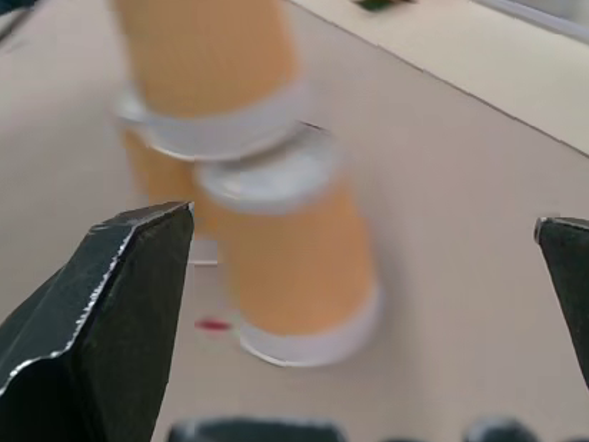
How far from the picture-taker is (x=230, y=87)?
19.5 centimetres

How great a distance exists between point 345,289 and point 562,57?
10.73 inches

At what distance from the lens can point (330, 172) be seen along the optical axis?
0.201 metres

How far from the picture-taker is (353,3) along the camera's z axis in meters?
0.512

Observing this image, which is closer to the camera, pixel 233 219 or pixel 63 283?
pixel 63 283

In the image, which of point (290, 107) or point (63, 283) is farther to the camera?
point (290, 107)

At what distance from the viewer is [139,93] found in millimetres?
211

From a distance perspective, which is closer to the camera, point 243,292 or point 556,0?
point 243,292

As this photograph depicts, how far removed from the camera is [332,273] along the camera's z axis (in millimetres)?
219

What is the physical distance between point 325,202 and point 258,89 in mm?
47

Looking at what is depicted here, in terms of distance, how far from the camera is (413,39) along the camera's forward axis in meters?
0.441

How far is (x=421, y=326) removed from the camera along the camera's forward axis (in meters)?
0.243

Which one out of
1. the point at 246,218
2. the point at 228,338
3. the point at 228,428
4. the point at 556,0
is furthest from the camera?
the point at 556,0

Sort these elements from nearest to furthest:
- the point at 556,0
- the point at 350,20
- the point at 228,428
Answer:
the point at 228,428
the point at 556,0
the point at 350,20

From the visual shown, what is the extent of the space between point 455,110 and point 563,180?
0.092 meters

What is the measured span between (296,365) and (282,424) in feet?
0.629

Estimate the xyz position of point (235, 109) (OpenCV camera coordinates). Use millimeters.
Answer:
(-21, -40, 198)

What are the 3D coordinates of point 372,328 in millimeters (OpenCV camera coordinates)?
(34, 47, 248)

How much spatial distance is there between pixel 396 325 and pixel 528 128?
164 millimetres

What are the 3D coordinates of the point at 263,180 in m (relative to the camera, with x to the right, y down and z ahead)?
(-0.011, -0.014, 0.200)

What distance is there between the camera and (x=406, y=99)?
0.379 metres

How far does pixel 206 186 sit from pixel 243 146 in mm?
20

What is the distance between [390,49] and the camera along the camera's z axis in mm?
435
